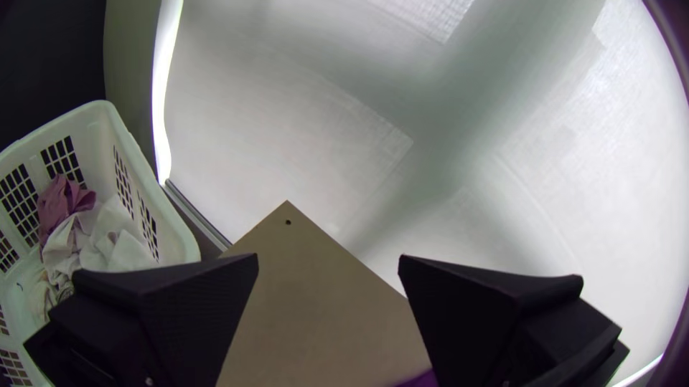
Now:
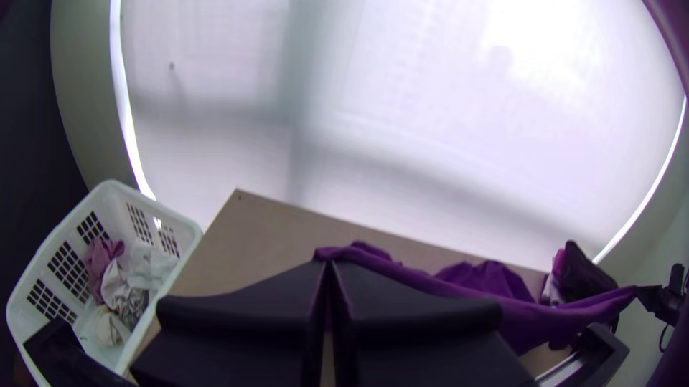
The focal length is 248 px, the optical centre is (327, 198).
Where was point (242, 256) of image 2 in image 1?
[256, 350]
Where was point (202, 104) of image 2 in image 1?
[290, 37]
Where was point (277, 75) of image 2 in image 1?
[463, 48]
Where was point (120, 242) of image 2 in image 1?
[92, 194]
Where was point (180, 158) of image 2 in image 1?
[217, 110]
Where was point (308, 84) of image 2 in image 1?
[508, 96]
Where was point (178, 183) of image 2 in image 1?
[202, 144]
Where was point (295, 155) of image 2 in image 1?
[410, 196]
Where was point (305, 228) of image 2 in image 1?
[377, 325]
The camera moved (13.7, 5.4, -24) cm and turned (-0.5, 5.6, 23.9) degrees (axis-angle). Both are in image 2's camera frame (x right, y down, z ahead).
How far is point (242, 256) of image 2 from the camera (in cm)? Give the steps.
Match in image 1: (256, 350)
Lens distortion: too large to triangulate
Depth by eye ≈ 43.6 cm
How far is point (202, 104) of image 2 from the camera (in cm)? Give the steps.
Match in image 1: (290, 37)
Lens distortion: too large to triangulate
Depth by eye ≈ 48.1 cm
